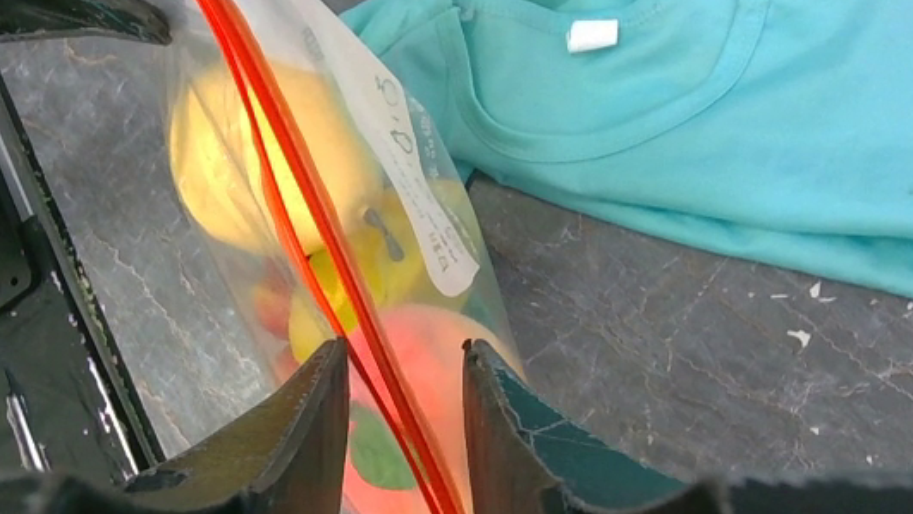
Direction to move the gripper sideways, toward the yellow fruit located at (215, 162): left.
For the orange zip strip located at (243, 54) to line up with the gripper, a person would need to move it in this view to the right.
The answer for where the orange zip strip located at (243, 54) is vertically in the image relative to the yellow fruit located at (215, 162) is up.
